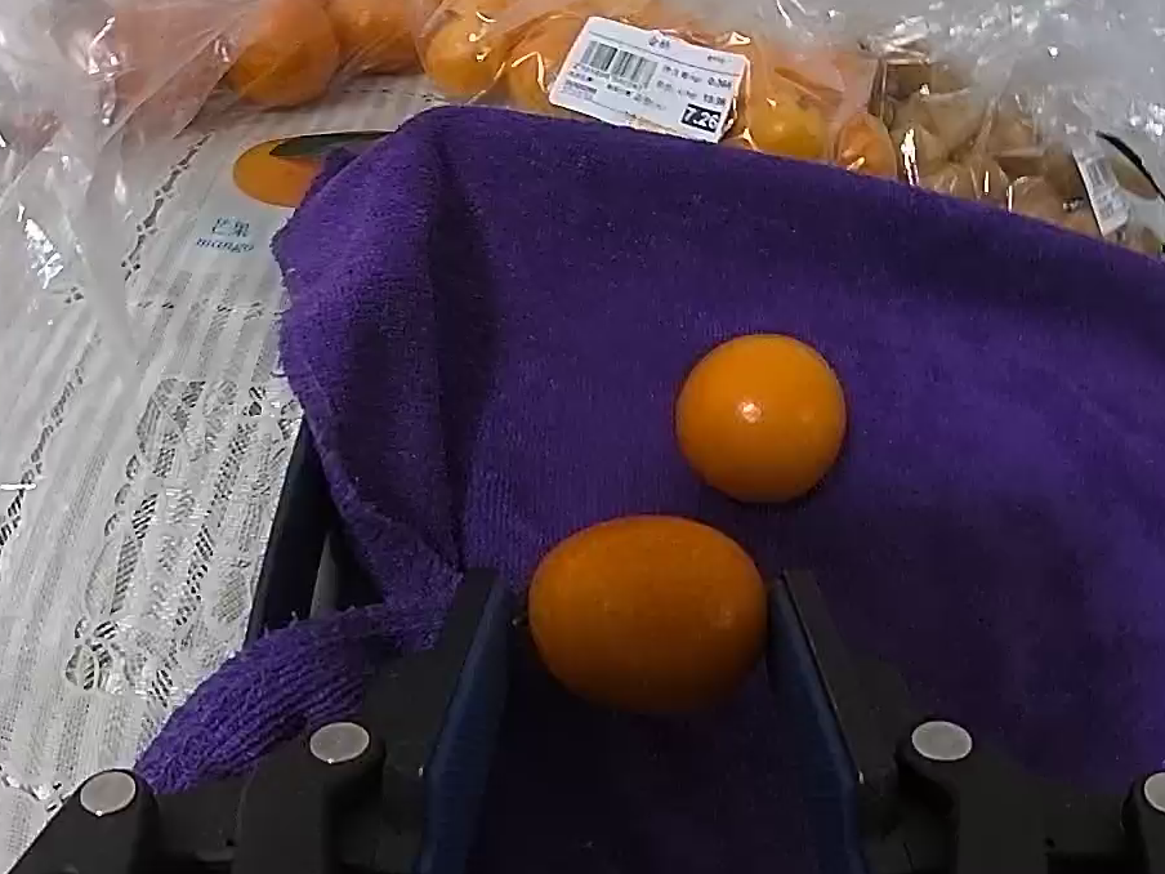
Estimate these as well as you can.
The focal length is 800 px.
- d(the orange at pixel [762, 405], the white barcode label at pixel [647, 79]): 5.5 inches
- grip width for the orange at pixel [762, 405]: 1.3 inches
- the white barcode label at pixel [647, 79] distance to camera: 9.6 inches
